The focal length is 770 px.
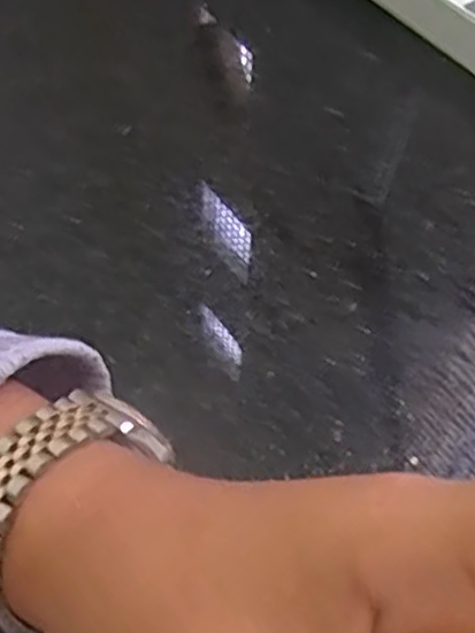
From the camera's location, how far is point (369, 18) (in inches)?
15.29

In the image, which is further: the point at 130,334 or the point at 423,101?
the point at 423,101

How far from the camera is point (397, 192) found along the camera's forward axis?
319 mm

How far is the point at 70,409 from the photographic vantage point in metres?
0.183

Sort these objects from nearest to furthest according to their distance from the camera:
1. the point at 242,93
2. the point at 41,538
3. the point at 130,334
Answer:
the point at 41,538, the point at 130,334, the point at 242,93

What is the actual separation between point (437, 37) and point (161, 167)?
14.9 cm

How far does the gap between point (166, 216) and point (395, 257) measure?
3.62 inches

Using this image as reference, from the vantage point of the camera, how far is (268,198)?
31.7 cm

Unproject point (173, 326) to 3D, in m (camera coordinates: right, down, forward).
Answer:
(-0.023, 0.004, 0.281)

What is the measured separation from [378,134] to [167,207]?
3.93 inches

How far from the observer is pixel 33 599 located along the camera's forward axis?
0.160 m

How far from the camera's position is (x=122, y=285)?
293 mm

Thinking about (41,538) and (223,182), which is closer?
(41,538)

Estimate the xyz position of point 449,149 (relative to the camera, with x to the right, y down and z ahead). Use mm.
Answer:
(92, -72, 333)

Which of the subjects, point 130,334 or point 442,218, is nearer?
point 130,334

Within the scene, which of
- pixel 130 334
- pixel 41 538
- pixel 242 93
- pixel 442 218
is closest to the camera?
pixel 41 538

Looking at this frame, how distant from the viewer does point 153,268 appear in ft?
0.972

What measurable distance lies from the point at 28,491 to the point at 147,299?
5.28 inches

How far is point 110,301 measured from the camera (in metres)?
0.289

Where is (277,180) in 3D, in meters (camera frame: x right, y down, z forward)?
(0.017, -0.057, 0.322)

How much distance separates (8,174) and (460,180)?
7.33 inches

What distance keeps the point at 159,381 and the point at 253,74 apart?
161 millimetres

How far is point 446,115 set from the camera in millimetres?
348
